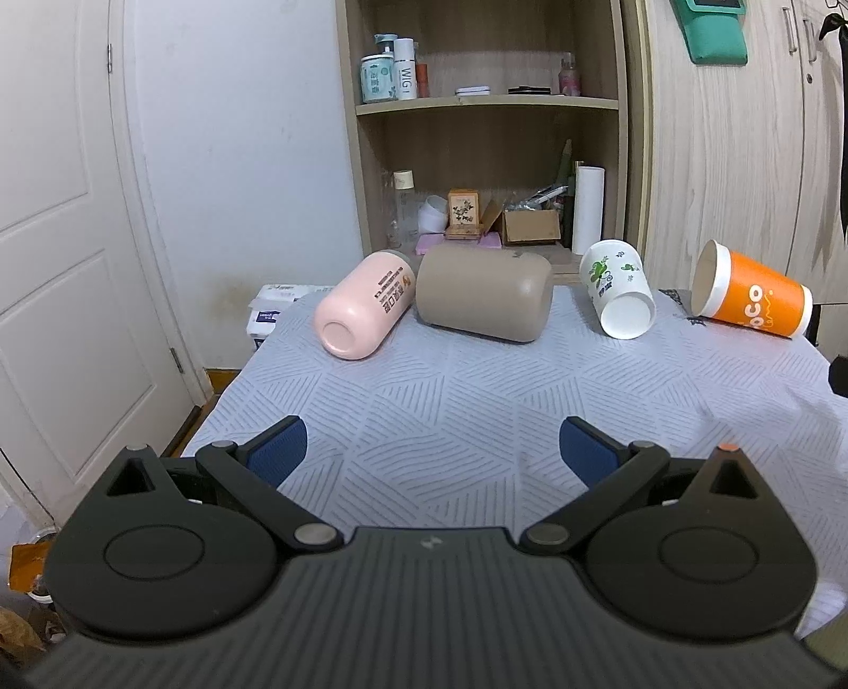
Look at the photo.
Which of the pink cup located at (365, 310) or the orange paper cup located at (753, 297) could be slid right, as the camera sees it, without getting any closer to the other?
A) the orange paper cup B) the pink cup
A
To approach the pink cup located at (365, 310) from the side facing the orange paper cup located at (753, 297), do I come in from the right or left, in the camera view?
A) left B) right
B
